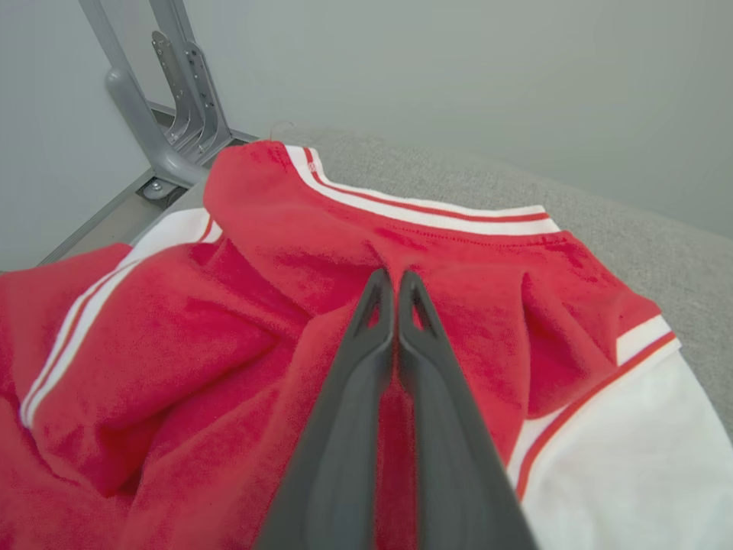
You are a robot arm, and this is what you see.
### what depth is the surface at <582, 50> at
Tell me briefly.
32.3 cm from the camera.

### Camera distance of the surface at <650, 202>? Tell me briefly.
Depth: 43.5 cm.

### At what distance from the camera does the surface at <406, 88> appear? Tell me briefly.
It's about 41.0 cm away.

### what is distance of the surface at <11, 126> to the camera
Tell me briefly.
I'd say 38.2 cm.

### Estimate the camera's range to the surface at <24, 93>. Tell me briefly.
That's 38.1 cm.

